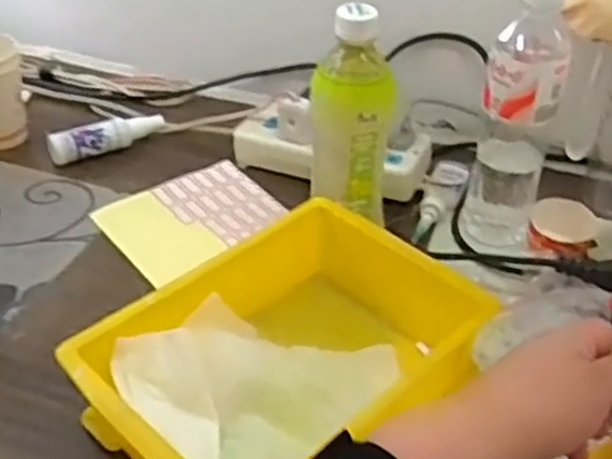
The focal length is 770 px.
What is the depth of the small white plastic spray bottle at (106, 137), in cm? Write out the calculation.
Opposite edges: (48, 152), (166, 123)
True size: about 12.1 cm
Apparent size = sqrt((166 - 48)^2 + (152 - 123)^2) = 122 px
Depth = focal length * true size / apparent size = 770 * 12.1 / 122 = 76.4 cm
